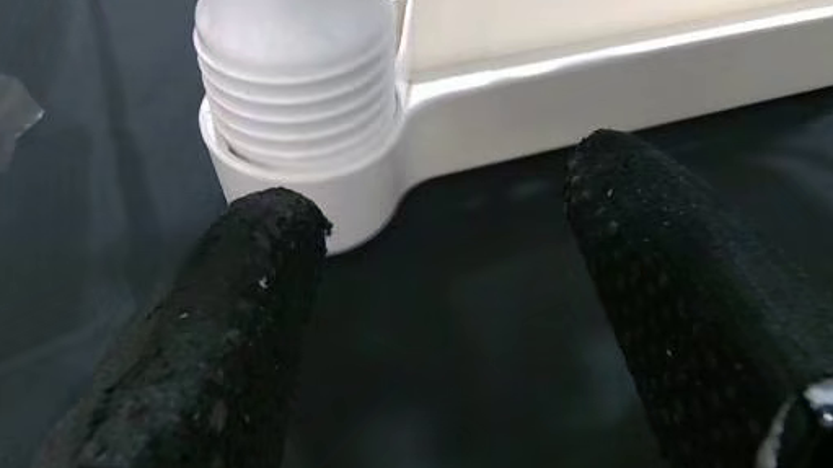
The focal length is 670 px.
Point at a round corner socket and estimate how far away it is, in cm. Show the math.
Pixel: (361, 194)
Endpoints: (215, 171), (403, 188)
Size in the image = sqrt((403 - 215)**2 + (188 - 171)**2) = 189 px
Physical size ~ 5.4 cm
Distance = focal length * physical size / size in the image = 670 * 5.4 / 189 = 19.1 cm
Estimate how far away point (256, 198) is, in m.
0.093
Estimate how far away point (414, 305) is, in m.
0.189
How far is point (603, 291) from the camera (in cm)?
8.8
